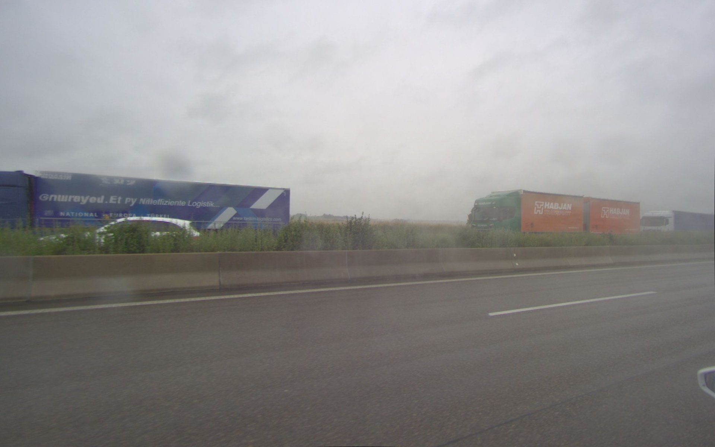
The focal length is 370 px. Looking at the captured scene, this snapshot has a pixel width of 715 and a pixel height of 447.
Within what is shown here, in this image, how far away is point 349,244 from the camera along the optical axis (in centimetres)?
1126

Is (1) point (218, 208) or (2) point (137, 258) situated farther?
(1) point (218, 208)

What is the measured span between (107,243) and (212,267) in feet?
7.93

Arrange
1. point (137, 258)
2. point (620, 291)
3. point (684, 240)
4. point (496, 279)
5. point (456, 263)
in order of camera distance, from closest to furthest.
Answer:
point (137, 258) → point (620, 291) → point (496, 279) → point (456, 263) → point (684, 240)

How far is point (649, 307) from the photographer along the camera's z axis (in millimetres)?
7077

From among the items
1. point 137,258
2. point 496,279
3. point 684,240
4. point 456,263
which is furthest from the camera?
point 684,240

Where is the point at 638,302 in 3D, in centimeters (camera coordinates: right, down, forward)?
(562, 148, 740)

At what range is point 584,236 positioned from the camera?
1769cm

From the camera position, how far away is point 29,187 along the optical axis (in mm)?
18890

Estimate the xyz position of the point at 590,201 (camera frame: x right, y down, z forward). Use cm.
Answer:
(1897, -196, 3015)

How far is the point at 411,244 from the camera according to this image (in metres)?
12.5

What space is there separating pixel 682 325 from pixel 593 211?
28088 millimetres

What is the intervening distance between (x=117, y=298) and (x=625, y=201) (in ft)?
123

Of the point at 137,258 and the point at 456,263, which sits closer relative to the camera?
the point at 137,258

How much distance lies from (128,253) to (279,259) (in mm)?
3388

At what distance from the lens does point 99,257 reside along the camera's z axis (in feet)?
25.8

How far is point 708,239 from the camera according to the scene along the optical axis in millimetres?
23732

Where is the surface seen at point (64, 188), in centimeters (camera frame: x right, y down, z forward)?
(-1576, -192, 1956)

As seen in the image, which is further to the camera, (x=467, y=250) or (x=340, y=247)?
(x=467, y=250)

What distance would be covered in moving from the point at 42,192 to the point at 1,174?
5.90 feet

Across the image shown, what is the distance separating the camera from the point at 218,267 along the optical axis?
8.99m

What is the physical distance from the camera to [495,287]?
9.14m

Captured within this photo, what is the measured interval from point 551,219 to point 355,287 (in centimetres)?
2310
